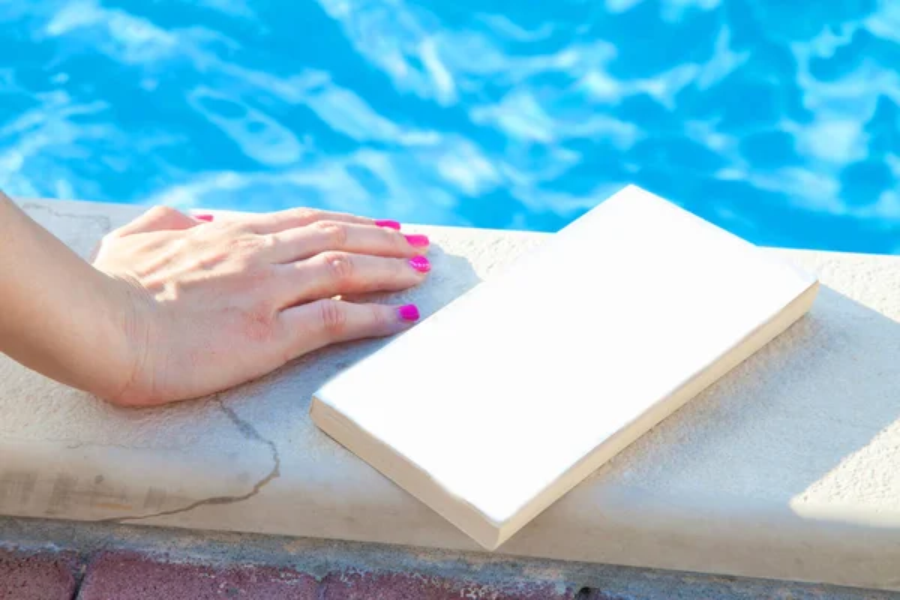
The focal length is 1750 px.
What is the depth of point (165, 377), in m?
0.701
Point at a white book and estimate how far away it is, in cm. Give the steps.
Pixel: (558, 362)
Edges: (369, 461), (770, 254)
Span in the image = sqrt((770 - 369)^2 + (461 - 254)^2) = 451 px
Physical span: about 18.5 cm
Distance from the camera = focal length * physical span / span in the image = 1750 * 18.5 / 451 = 71.8 cm
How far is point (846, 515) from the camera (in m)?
0.691
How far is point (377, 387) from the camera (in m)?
0.705
